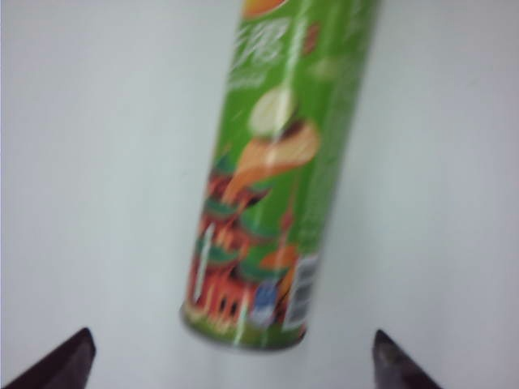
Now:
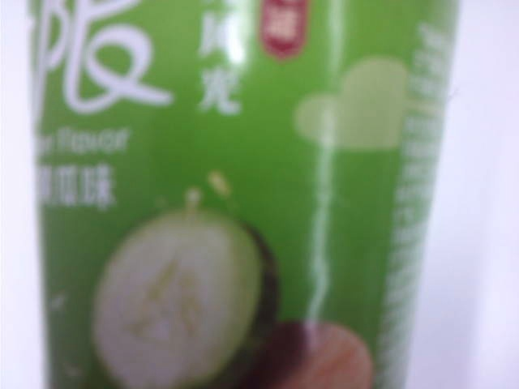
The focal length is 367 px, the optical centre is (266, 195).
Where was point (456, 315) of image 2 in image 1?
[368, 183]
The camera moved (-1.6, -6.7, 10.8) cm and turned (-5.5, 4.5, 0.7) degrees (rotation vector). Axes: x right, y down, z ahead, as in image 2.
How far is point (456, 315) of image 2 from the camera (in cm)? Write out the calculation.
Same point in image 1: (368, 183)
Lens distortion: small
With the camera's turn undone = (368, 183) rotated by (5.5, -4.5, -0.7) degrees = (338, 147)
Shift in y = 147 - 315 = -168 px
Pixels from centre = 147 - 195 = -48 px
Depth = (focal length * move down - pixels from centre * move ahead) / shift = (367 * (-6.7) - (-48) * 10.8) / (-168) = (-2458.9 - (-518.4)) / (-168) = -1940.5 / (-168) = 11.6 cm
